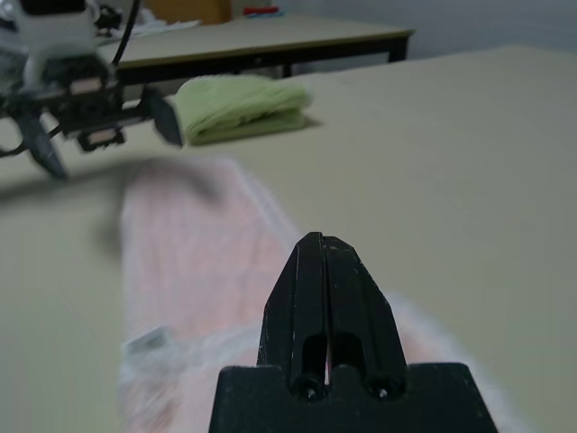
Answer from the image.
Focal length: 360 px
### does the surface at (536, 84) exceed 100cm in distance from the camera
no

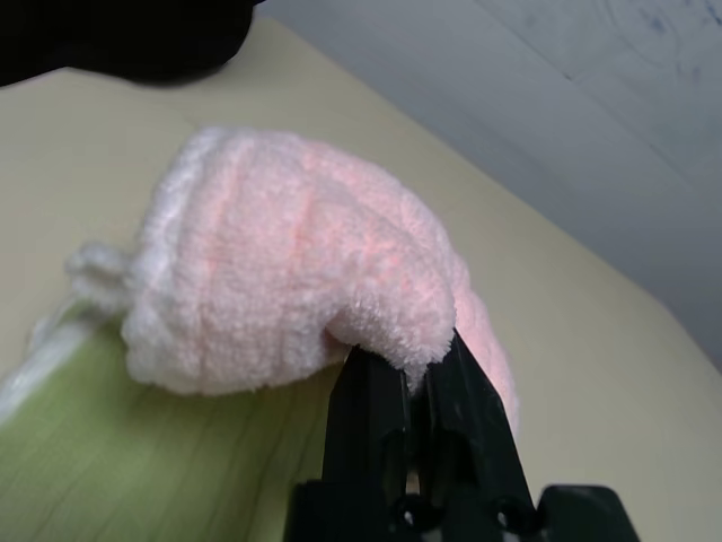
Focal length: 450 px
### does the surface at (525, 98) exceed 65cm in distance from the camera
yes

